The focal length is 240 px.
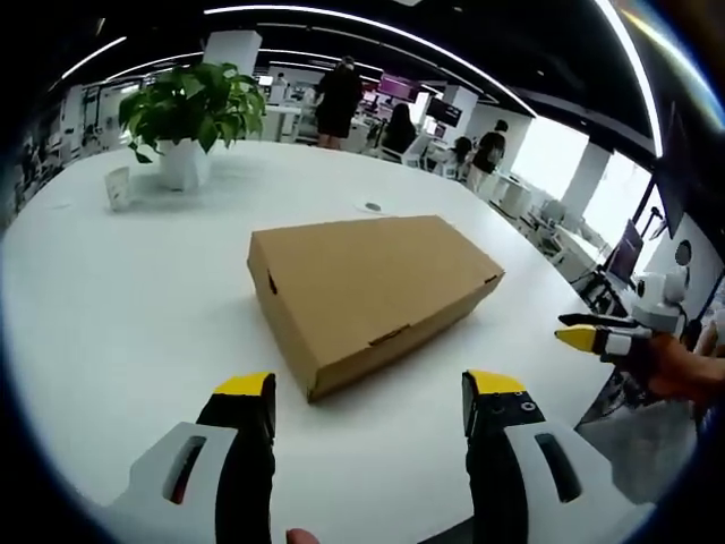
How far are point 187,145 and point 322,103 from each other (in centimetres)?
254.3

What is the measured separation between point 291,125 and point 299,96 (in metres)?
2.549

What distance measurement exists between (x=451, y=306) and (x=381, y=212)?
0.380 metres

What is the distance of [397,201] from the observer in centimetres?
65.5

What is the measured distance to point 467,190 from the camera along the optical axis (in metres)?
1.124

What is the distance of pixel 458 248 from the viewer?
0.319 m

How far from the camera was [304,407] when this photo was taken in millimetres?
189

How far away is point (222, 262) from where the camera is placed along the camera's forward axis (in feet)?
0.961

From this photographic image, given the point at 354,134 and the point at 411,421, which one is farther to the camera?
the point at 354,134

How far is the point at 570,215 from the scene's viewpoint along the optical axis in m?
3.138

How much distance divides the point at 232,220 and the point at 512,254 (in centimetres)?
72.8

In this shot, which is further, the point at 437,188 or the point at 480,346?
the point at 437,188

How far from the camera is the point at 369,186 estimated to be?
693 mm

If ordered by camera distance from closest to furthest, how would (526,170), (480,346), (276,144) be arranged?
(480,346), (276,144), (526,170)

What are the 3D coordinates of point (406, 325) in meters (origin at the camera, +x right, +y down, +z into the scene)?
(0.028, 0.044, 0.185)

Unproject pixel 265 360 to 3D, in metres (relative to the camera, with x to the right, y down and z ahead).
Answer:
(-0.106, 0.091, 0.212)

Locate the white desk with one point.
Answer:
(113, 306)

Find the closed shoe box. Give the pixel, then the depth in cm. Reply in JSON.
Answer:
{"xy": [368, 295], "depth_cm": 20.2}

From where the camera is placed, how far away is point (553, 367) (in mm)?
307
